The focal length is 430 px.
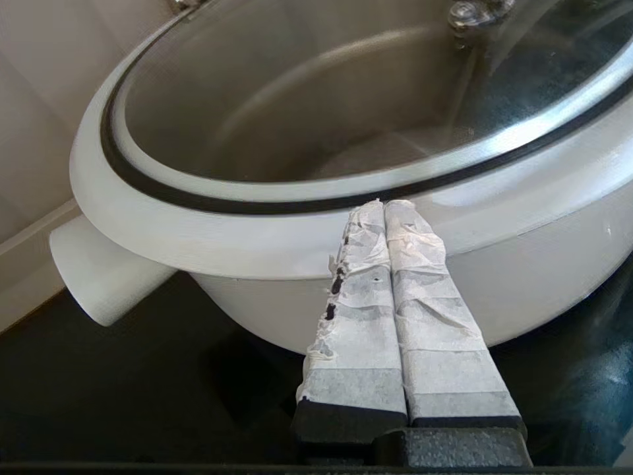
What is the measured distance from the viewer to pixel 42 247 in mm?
407

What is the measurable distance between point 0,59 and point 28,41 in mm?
23

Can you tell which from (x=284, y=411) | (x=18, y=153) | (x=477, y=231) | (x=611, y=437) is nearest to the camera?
(x=477, y=231)

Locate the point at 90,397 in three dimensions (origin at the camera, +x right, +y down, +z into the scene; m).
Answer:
(-0.149, 0.106, 0.294)

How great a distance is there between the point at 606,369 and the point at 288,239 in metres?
0.173

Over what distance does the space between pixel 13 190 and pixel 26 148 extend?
3.9cm

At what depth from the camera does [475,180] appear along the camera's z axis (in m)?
0.143

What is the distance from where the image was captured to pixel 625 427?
182 millimetres

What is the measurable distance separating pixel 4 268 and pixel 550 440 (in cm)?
44.2

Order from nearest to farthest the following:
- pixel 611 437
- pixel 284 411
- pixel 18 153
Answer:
pixel 611 437 < pixel 284 411 < pixel 18 153

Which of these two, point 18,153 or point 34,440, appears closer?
point 34,440

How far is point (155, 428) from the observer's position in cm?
25.9

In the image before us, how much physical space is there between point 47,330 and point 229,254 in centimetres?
27.6

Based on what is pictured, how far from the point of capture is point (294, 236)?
0.155m

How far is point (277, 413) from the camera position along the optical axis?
0.238 meters

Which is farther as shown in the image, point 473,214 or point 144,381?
point 144,381

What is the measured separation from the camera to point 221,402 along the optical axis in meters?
0.255

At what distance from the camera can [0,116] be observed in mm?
355

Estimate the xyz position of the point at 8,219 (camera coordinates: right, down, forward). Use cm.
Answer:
(-26.9, -1.6, 39.6)

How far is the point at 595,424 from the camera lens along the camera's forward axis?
0.186 metres

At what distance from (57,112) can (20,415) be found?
0.237 m

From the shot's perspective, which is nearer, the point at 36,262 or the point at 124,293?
the point at 124,293

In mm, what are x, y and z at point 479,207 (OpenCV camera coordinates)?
(55, -10, 139)
